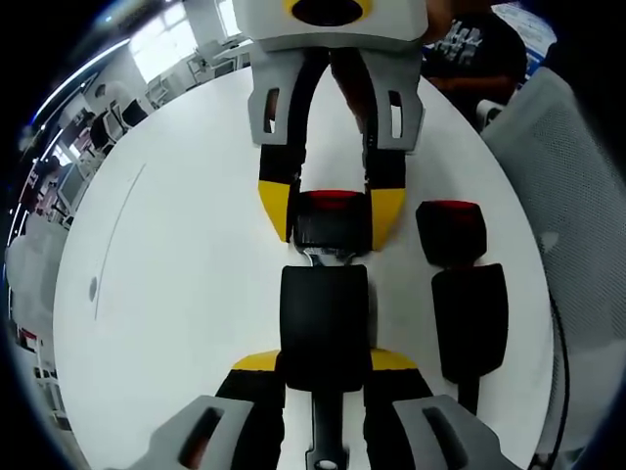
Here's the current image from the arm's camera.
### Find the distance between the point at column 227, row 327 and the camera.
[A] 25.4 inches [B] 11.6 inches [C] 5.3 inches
C

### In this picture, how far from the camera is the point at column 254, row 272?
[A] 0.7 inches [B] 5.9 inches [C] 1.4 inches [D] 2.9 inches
B

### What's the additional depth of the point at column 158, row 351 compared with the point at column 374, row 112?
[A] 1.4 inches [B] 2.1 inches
A

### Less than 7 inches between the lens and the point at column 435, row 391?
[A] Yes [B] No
A

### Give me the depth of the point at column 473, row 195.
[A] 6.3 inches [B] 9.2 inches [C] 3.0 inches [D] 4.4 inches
A

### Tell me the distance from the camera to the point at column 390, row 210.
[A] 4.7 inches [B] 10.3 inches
A

